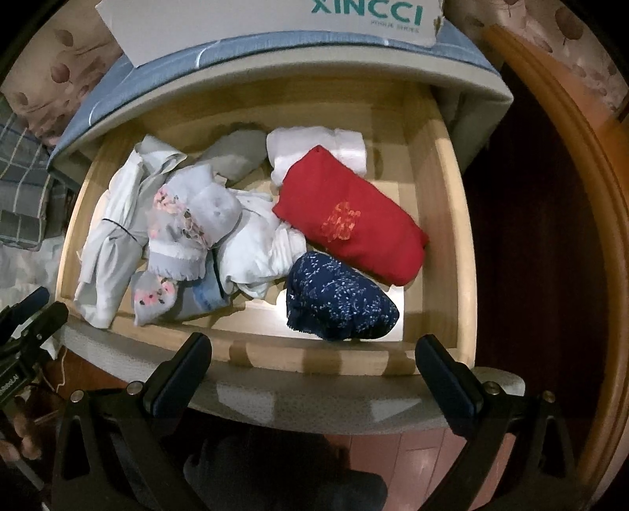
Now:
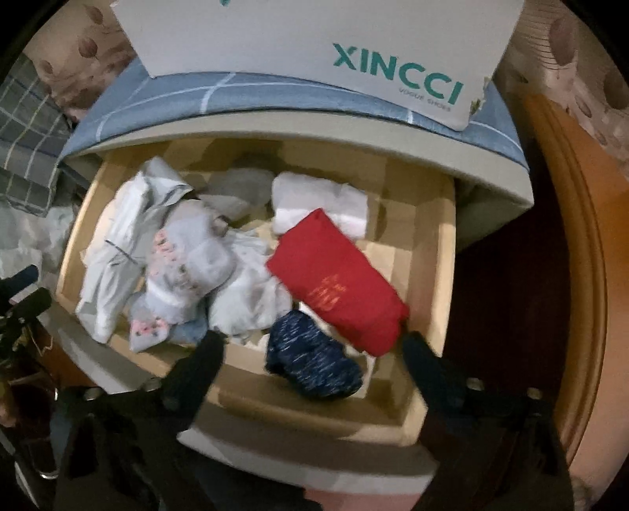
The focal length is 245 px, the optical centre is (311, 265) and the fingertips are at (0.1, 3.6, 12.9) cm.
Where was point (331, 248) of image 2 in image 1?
[336, 176]
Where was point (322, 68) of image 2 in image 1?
[301, 18]
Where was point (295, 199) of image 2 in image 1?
[291, 146]
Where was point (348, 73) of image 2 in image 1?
[325, 17]
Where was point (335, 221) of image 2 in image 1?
[335, 155]
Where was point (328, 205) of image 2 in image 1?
[325, 144]
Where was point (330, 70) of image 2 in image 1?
[308, 18]
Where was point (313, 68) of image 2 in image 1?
[293, 19]
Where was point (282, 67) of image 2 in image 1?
[264, 24]
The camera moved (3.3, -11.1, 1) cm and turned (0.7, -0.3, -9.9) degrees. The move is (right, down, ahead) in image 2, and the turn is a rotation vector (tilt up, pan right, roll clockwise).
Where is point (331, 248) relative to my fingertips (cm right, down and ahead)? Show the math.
In image 1: (336, 176)
Lens distortion: too large to triangulate
Depth ≈ 27.7 cm
Right of the camera = (x - centre x) * depth / focal length = (331 - 311) * 27.7 / 245 = 2.3 cm
Down from the camera = (y - centre y) * depth / focal length = (248 - 265) * 27.7 / 245 = -1.9 cm
Offset = (right, down, depth) - fingertips = (2.3, -1.9, 27.7) - (0.1, 3.6, 12.9) = (2.2, -5.5, 14.8) cm
Between the fingers? no
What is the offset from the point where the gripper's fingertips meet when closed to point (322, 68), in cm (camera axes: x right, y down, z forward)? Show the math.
In image 1: (301, 18)
Lens distortion: too large to triangulate
Depth ≈ 13.8 cm
Right of the camera ≈ 0.8 cm
Down from the camera ≈ -14.7 cm
Offset = (right, down, depth) - fingertips = (0.8, -14.7, 13.8) - (0.1, 3.6, 12.9) = (0.7, -18.3, 0.9) cm
Between the fingers? no
